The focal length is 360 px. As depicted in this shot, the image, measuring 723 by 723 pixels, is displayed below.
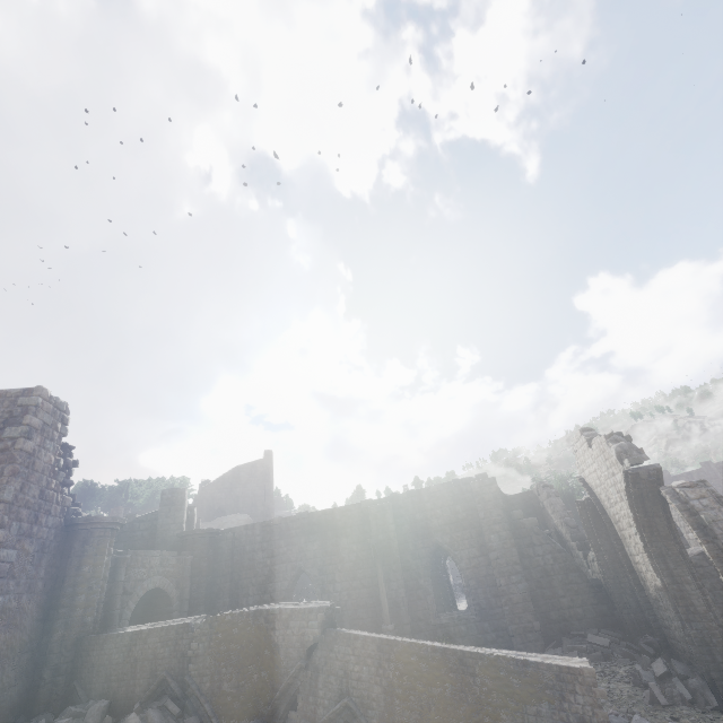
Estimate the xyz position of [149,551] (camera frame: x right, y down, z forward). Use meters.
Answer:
(-10.11, 9.08, 17.25)

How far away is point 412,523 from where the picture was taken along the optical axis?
19.0 meters

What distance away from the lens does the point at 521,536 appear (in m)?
17.5

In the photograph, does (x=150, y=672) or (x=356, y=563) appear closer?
(x=150, y=672)

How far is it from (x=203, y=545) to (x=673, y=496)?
21.4 metres

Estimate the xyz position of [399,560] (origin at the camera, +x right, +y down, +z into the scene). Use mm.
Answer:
(1894, 9980, 18094)

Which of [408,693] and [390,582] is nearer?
[408,693]

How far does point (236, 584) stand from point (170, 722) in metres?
10.8

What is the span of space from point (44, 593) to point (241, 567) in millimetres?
9363

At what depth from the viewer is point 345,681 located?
29.5ft

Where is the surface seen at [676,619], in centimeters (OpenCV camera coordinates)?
(923, 758, 1061)

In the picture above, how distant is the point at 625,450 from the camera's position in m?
11.1

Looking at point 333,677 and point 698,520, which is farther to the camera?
point 333,677

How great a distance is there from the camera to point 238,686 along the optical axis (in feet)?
32.4

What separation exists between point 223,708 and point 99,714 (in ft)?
13.4

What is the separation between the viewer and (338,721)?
28.4ft

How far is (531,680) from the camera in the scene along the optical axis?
25.6ft

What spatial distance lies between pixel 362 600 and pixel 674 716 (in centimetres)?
1234

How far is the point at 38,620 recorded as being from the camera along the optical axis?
12602mm

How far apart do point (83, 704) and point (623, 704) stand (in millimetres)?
15985

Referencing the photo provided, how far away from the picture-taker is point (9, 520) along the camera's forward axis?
1162cm

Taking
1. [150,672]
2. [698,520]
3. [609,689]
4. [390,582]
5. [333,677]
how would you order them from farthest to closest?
1. [390,582]
2. [150,672]
3. [609,689]
4. [333,677]
5. [698,520]

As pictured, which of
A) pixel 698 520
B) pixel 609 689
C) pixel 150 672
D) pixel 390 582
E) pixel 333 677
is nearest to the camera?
pixel 698 520
